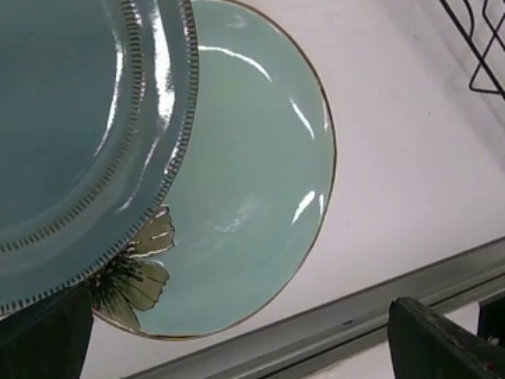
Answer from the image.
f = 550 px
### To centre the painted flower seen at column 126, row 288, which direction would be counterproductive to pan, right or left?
Right

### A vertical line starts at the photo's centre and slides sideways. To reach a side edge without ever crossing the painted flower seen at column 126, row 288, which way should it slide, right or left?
Right

